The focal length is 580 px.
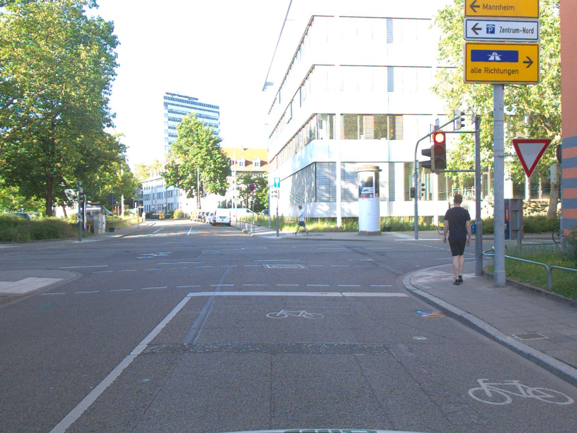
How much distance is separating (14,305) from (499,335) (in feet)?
28.5

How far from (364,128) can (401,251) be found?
2709 cm

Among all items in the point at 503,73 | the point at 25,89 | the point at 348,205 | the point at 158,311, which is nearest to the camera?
the point at 158,311

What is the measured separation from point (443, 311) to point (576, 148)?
373 inches

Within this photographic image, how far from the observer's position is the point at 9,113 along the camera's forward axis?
118 feet

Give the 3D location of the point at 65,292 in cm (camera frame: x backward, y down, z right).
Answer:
(-1254, 154, -476)

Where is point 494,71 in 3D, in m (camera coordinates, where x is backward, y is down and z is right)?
(-11.06, -2.64, 3.96)

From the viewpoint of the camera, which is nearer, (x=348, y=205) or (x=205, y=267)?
(x=205, y=267)

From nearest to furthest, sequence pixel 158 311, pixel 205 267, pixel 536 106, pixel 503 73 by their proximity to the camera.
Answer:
1. pixel 158 311
2. pixel 503 73
3. pixel 205 267
4. pixel 536 106

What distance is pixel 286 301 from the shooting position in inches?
408

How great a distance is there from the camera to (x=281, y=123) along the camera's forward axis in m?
74.3

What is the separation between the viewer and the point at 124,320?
8.72 meters

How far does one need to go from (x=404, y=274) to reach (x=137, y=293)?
22.4ft

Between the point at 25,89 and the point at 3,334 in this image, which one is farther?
the point at 25,89

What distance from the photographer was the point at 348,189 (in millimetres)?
47391

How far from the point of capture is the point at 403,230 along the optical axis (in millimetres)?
39845

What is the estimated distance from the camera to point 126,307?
401 inches

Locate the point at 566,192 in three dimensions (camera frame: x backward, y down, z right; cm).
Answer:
(-1706, -69, 822)

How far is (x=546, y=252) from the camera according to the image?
14.6 metres

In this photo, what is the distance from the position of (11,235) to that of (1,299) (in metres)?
24.7

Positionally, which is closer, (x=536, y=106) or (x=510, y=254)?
(x=510, y=254)

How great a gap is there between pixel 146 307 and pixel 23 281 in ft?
19.7

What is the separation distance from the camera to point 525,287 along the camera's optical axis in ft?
35.1
